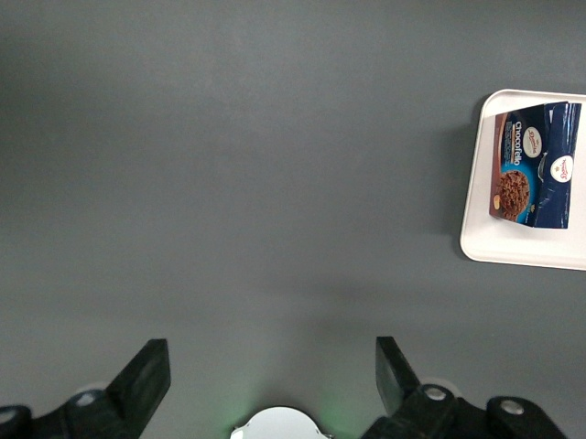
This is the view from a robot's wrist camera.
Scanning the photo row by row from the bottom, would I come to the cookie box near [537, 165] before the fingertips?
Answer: no
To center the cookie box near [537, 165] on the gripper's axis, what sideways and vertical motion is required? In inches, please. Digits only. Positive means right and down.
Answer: (12.1, -3.1)
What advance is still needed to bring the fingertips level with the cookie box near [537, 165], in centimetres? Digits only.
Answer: 27.9
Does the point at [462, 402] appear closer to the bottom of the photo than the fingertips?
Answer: yes
